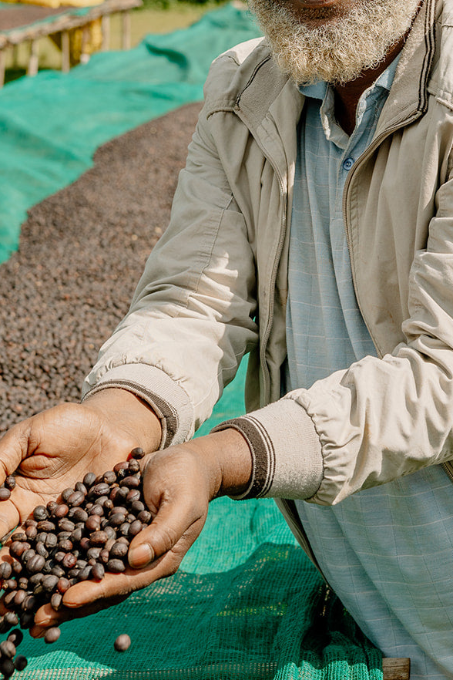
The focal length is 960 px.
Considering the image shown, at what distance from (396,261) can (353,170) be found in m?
0.16

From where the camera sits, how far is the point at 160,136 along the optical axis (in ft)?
26.4

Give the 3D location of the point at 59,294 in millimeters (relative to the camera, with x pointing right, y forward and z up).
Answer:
(-905, 5246, 253)

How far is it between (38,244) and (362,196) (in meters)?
4.67

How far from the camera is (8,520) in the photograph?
1.57 meters

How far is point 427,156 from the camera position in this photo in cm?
140

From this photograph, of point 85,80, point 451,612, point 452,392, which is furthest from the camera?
point 85,80

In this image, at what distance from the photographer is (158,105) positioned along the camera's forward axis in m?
9.10

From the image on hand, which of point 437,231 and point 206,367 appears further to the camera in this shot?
point 206,367

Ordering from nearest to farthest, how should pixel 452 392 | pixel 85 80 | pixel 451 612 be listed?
pixel 452 392, pixel 451 612, pixel 85 80

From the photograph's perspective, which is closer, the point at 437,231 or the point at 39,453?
the point at 437,231

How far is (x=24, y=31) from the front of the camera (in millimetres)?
10505

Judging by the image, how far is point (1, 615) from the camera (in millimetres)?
1576

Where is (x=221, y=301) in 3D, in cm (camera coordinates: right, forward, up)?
(-1, 174, 7)

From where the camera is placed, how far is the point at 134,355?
5.44ft

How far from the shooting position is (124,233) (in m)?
6.17

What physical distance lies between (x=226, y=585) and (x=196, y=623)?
15 cm

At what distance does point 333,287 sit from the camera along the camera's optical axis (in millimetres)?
1603

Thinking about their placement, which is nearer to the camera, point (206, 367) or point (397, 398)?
point (397, 398)

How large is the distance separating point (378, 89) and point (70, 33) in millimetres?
12014

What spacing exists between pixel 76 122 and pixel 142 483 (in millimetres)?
7144

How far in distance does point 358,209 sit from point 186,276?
37cm

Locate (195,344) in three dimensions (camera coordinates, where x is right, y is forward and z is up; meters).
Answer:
(-0.05, 1.70, -0.01)
